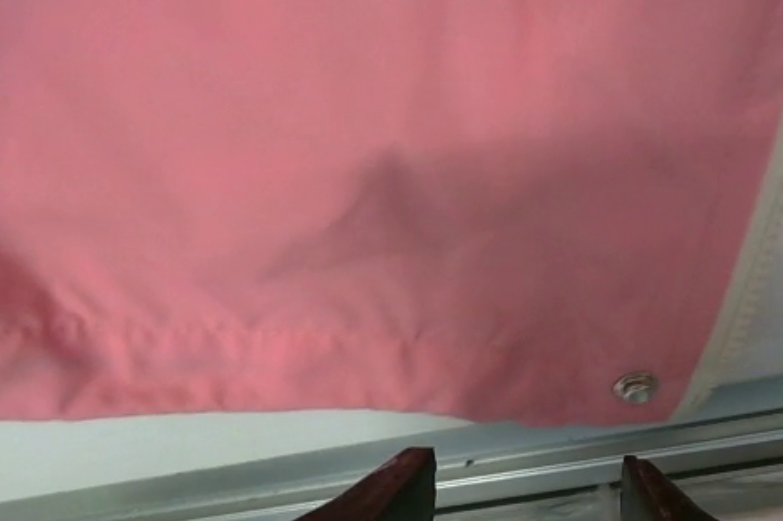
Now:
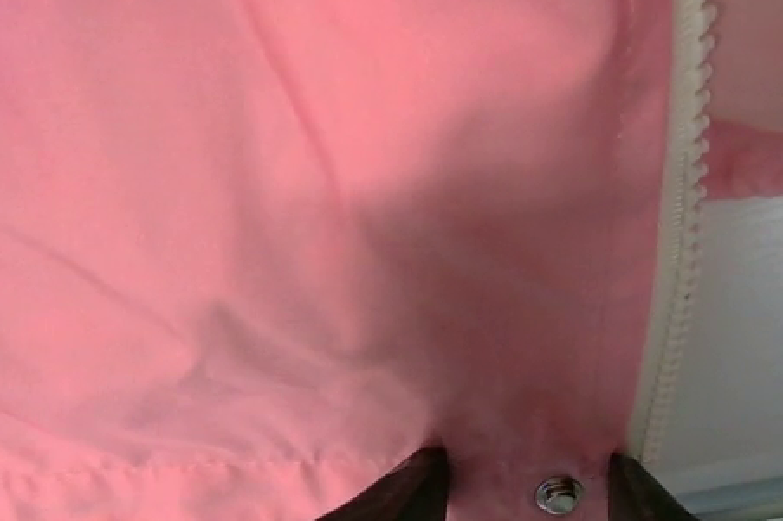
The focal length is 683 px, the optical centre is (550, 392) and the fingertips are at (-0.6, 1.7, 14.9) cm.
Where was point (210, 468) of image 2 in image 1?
[316, 337]
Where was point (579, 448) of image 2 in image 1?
[663, 346]
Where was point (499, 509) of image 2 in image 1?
[575, 402]
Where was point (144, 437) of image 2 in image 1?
[267, 295]
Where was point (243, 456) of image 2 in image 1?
[350, 327]
